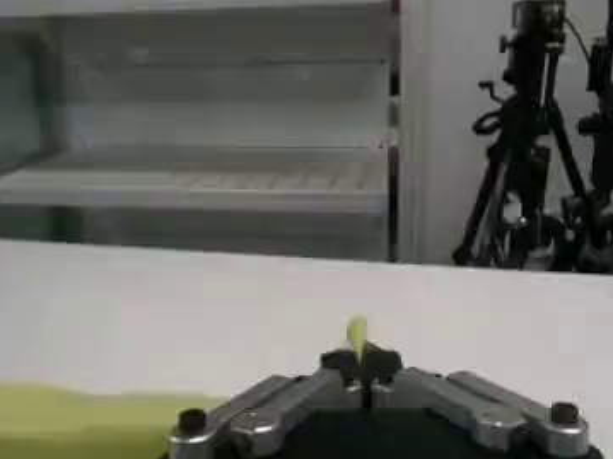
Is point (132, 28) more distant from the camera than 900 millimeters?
yes

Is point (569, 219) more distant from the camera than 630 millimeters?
yes

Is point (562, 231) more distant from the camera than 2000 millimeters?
no

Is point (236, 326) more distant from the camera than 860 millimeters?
no

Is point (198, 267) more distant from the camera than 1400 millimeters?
no

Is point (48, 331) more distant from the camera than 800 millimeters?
no

